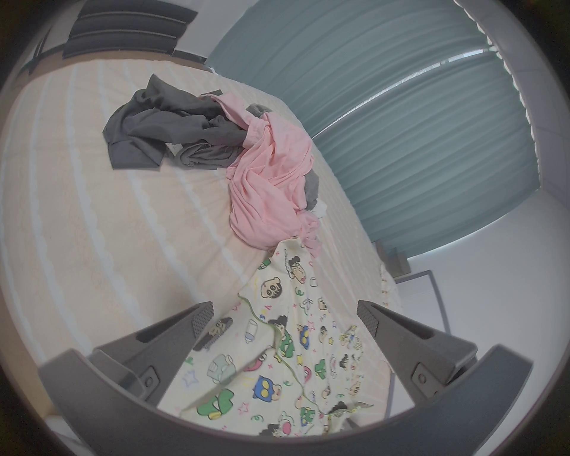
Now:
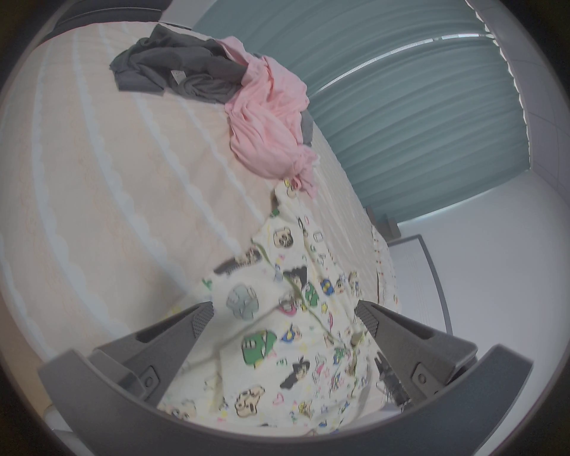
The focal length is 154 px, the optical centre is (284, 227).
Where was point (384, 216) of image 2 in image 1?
[394, 250]
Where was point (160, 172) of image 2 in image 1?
[159, 270]
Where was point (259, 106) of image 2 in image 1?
[258, 177]
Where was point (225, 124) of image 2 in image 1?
[225, 195]
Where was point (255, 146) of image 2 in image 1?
[253, 227]
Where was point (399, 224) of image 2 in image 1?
[409, 259]
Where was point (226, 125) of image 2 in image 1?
[227, 196]
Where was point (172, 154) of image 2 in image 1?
[170, 247]
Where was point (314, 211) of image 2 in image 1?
[316, 271]
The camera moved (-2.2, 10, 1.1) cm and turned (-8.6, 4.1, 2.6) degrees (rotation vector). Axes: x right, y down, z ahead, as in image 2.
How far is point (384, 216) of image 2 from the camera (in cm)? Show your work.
In image 1: (394, 250)
Lens distortion: too large to triangulate
Depth ≈ 159.5 cm
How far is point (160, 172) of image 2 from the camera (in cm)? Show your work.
In image 1: (159, 270)
Lens distortion: too large to triangulate
Depth ≈ 14.1 cm
